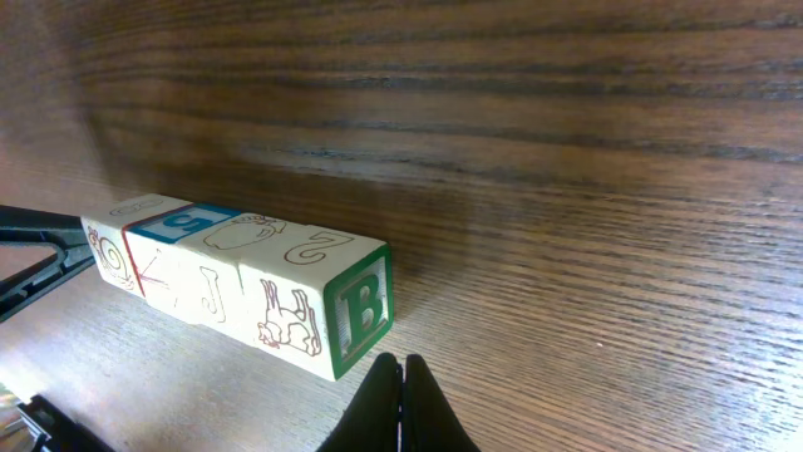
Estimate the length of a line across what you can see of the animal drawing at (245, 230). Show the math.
Physical span ≈ 2.4 cm
Opposite edges: (206, 243), (278, 220)
Span in pixels = √((278 − 206)² + (243 − 220)²) = 76 px
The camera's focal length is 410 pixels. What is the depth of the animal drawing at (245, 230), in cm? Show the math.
Distance = focal length × physical span ÷ span in pixels = 410 × 2.4 ÷ 76 = 12.9 cm
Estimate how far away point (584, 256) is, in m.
0.09
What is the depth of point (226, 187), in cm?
15.1
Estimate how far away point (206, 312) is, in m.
0.13
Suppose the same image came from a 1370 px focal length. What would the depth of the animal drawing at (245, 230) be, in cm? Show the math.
Distance = focal length × physical span ÷ span in pixels = 1370 × 2.4 ÷ 76 = 43.3 cm
